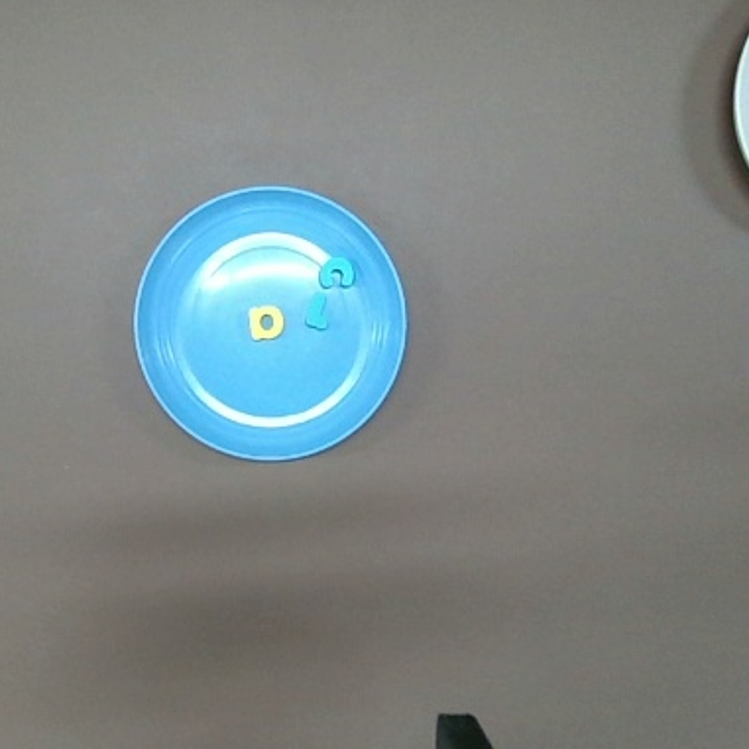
Quick check: width of the blue plate near (270, 325)? No need to be exact. Tell me briefly.

The estimated width of the blue plate near (270, 325) is 20 centimetres.

What's the distance to the blue plate near (270, 325) from the camera position? No need to be exact. Tell me briefly.

Measured from the camera, the blue plate near (270, 325) is 57 centimetres away.

